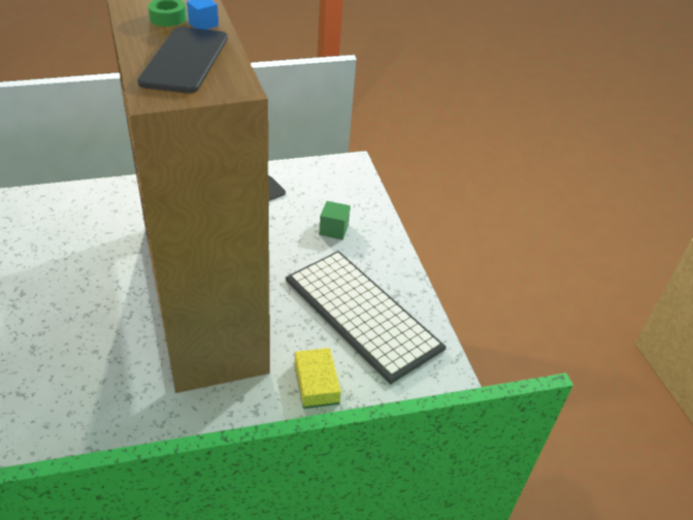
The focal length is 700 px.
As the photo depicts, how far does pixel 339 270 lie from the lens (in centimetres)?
133.7

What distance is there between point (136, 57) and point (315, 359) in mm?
552

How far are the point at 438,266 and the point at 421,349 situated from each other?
1389 millimetres

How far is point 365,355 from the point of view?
1.196m

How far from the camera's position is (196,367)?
109.7cm

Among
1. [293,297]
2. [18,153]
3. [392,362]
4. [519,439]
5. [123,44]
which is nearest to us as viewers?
[123,44]

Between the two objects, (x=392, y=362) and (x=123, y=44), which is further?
(x=392, y=362)

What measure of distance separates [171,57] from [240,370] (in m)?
0.520

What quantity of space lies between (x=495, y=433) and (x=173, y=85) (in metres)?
0.616

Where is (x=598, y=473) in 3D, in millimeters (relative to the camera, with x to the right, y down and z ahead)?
(705, 597, 2002)

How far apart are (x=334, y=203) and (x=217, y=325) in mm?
471

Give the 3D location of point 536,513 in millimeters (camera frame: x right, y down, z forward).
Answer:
(507, 676, 1897)

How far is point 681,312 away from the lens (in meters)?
2.133

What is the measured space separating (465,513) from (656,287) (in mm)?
1758

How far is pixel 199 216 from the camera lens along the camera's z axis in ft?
2.939

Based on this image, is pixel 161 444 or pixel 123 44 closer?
pixel 161 444

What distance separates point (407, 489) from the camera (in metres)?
1.007

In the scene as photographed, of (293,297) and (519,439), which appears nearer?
(519,439)

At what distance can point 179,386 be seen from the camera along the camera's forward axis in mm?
1115

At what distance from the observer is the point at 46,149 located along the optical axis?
1.634m

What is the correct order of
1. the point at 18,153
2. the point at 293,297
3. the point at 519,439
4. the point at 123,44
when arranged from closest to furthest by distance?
1. the point at 123,44
2. the point at 519,439
3. the point at 293,297
4. the point at 18,153

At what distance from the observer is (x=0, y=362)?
1.141 metres

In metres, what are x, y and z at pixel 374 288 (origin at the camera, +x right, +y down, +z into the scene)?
(0.053, 0.053, 1.309)
